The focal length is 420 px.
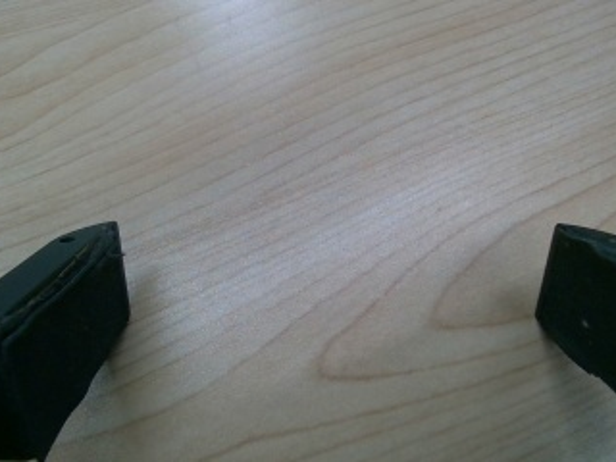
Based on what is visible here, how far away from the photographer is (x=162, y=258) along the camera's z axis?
0.100m

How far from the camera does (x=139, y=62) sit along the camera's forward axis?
0.126 metres

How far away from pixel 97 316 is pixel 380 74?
0.101 meters

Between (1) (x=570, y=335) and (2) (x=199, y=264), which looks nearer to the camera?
(1) (x=570, y=335)

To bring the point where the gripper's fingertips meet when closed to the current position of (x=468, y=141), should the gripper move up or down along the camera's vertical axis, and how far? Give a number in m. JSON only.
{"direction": "up", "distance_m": 0.027}

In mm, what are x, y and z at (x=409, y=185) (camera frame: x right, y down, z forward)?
(26, -12, 111)

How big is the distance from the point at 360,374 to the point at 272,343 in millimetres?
20

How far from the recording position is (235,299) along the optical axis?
0.097 m

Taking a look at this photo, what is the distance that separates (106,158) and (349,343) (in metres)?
0.080

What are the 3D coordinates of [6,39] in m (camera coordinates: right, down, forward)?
(-0.096, -0.061, 0.128)

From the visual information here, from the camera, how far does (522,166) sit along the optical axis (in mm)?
114

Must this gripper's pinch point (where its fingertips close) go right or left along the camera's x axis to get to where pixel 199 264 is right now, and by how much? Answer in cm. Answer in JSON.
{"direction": "left", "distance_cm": 3.1}

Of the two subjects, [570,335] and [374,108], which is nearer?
[570,335]

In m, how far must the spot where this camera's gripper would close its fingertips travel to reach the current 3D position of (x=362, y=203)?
0.014

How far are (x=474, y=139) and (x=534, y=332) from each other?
0.173 feet

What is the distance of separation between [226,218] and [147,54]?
0.207 feet

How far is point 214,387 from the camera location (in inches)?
3.48

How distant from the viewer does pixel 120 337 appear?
9.2cm

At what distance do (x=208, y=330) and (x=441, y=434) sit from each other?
54mm

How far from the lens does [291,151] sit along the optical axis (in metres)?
0.114

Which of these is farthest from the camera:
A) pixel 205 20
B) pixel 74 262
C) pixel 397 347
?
pixel 205 20

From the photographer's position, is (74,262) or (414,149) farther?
(414,149)

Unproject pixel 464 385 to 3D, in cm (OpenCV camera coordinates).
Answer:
(3.3, 3.3, 9.0)

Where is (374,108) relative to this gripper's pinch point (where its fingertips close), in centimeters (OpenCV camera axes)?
(1.4, -3.7, 0.9)

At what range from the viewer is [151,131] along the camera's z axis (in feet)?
0.378

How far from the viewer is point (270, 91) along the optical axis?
122 mm

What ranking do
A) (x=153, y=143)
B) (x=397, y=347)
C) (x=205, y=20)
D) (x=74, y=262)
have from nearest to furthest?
(x=74, y=262)
(x=397, y=347)
(x=153, y=143)
(x=205, y=20)
